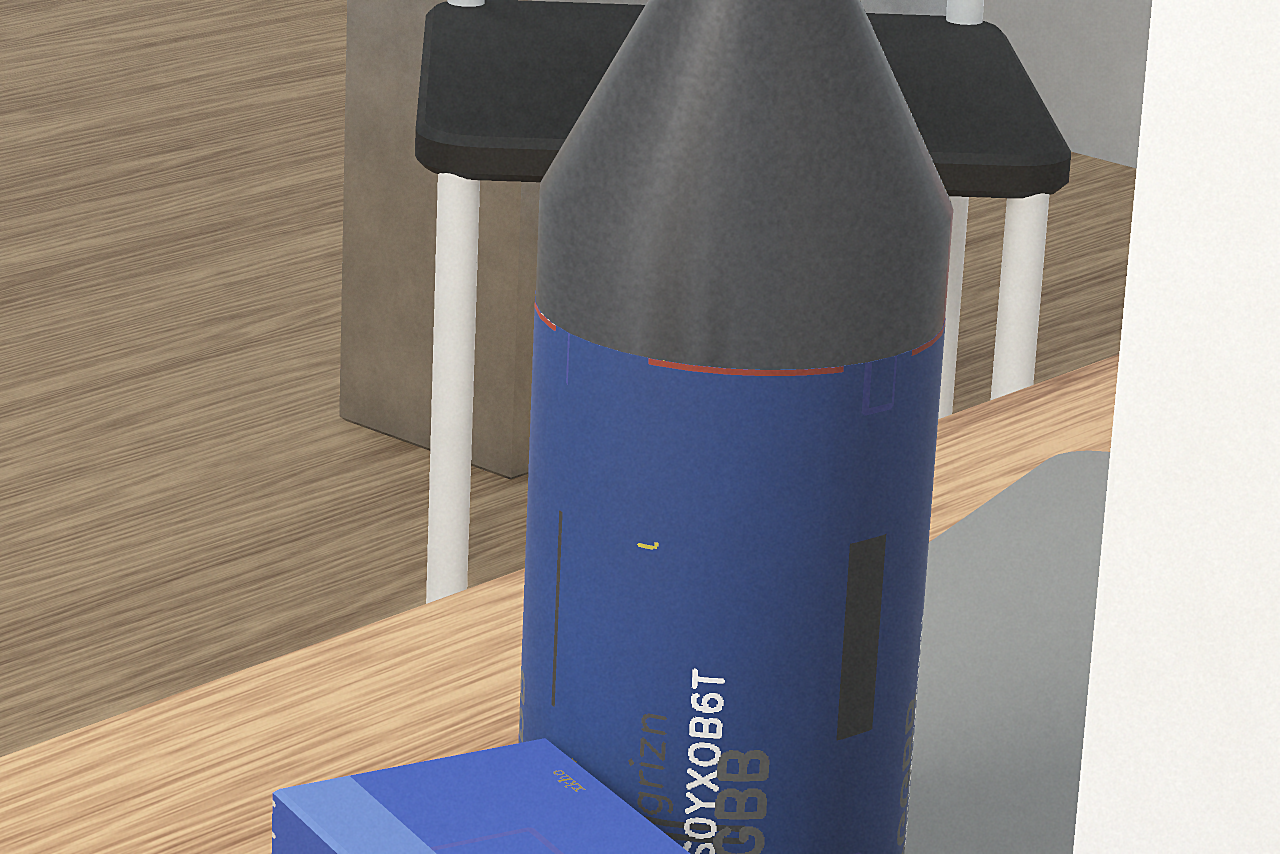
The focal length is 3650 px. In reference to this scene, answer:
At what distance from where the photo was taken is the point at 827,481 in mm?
520

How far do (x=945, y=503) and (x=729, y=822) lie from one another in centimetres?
23.0

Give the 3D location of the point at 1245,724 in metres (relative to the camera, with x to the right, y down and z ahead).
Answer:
(0.069, 0.034, 0.414)

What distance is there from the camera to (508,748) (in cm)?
53.9

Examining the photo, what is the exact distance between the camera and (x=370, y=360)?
3.19 meters

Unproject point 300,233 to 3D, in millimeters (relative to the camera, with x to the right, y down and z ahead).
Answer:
(-352, -201, 3784)

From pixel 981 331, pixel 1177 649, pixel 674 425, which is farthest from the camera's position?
pixel 981 331

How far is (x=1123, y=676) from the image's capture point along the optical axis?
0.42m

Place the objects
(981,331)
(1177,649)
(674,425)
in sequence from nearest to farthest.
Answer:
(1177,649) < (674,425) < (981,331)

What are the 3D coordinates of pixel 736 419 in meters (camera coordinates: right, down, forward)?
(0.014, -0.001, 0.514)

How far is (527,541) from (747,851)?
57mm

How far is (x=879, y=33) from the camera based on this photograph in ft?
8.96

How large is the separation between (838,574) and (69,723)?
2127 millimetres

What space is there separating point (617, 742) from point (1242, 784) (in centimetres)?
13.9

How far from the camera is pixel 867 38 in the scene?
52.0 cm

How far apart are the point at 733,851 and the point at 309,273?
3.14 m

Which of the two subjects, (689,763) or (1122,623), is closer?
(1122,623)

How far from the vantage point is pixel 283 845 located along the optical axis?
1.713 feet

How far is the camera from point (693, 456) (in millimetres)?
516

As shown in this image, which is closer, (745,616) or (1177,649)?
(1177,649)

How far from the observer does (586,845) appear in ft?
1.67

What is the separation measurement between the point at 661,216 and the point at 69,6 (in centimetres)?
429.6

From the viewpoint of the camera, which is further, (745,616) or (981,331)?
(981,331)
